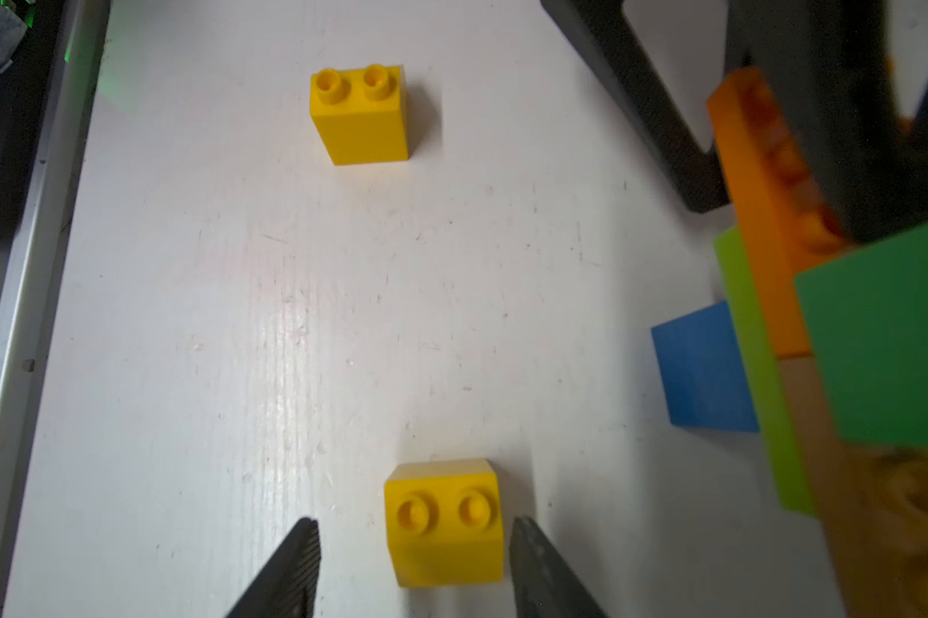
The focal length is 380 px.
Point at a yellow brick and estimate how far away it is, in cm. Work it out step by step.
Location: (441, 499)
Edge pixels: (386, 527), (501, 518)
Size in pixels = √((501 − 386)² + (527 − 518)²) = 115 px
Real size ≈ 3.1 cm
Distance = focal length × real size / size in pixels = 380 × 3.1 / 115 = 10.2 cm
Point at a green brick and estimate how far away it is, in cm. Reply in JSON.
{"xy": [850, 301], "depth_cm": 7.0}
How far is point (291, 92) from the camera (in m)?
0.166
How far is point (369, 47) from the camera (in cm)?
16.7
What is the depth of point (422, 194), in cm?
15.2
